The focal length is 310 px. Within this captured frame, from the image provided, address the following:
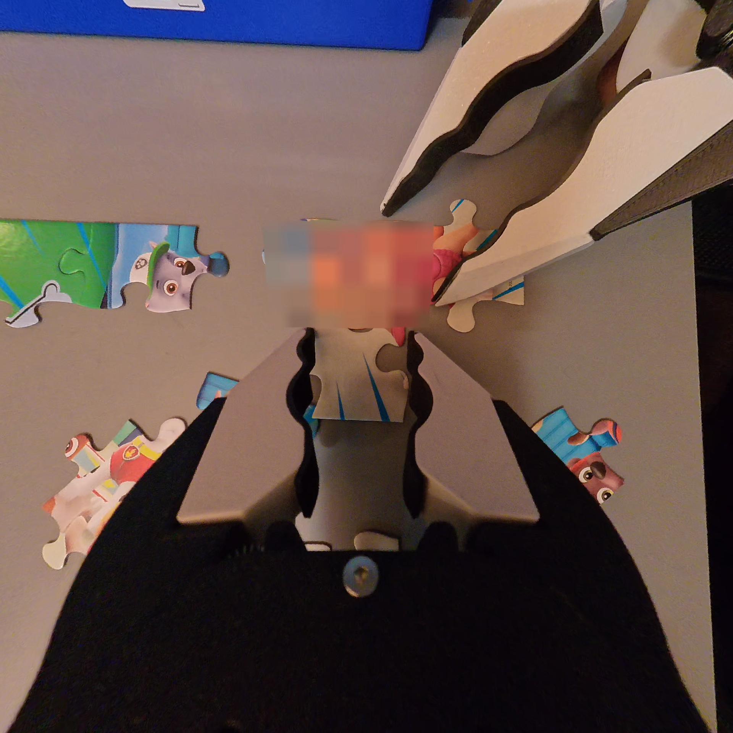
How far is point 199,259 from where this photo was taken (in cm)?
16.0

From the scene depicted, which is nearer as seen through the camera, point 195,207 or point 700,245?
point 195,207

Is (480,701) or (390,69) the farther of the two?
(390,69)

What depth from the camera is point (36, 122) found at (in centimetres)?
16.8

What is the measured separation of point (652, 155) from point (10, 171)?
0.947 ft

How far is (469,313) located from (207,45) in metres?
0.207

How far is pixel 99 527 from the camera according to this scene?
14.8 centimetres

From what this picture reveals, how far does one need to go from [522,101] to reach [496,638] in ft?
0.589

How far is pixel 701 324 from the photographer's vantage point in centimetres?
22.7

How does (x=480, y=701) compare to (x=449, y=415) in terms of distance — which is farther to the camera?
(x=449, y=415)

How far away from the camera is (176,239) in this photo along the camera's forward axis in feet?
0.528

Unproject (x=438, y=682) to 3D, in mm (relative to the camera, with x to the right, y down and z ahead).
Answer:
(9, 41, 40)

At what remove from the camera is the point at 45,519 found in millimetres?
149

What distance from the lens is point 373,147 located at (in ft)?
0.539

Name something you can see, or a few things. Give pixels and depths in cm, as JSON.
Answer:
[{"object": "blue bin", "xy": [214, 20], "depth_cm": 15.9}, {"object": "grey table", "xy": [198, 139], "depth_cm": 16.6}]

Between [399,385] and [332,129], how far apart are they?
0.464 ft

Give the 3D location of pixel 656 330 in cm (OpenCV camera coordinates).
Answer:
(14.4, -1.8, 15.3)

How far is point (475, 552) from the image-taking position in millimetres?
66
